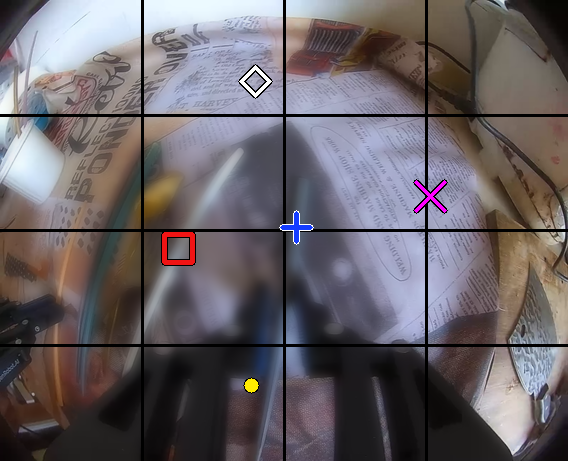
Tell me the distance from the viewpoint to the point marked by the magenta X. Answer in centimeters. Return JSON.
{"answer_cm": 14.1}
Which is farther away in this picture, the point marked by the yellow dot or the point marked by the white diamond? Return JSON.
{"answer": "point marked by the white diamond"}
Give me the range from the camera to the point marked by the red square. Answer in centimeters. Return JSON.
{"answer_cm": 13.1}
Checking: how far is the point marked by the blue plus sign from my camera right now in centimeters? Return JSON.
{"answer_cm": 13.5}
